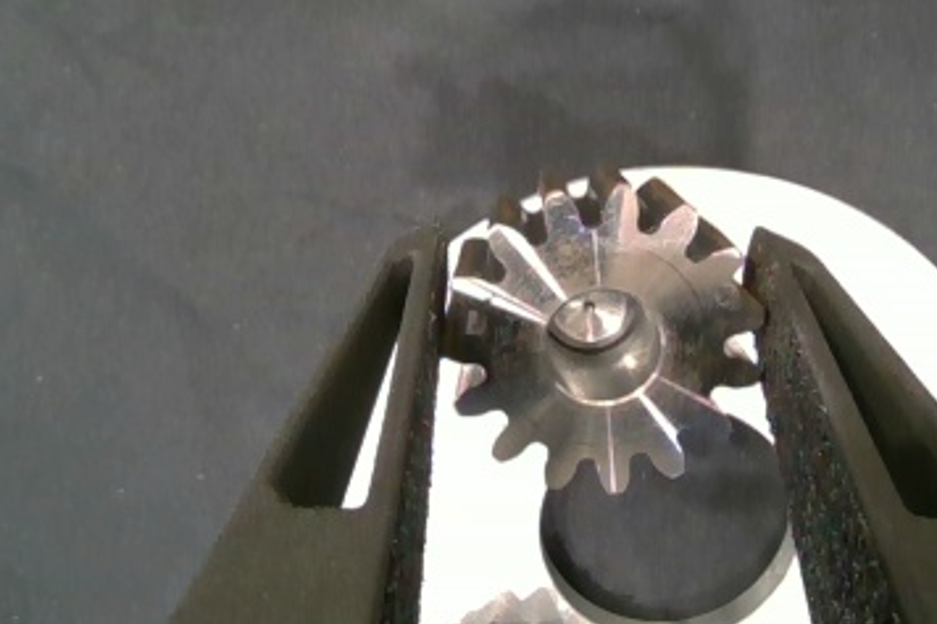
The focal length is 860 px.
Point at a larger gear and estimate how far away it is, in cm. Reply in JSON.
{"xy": [604, 306], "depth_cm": 11.3}
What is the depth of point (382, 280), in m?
0.107
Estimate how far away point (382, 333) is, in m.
0.102
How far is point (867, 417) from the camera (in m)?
0.095
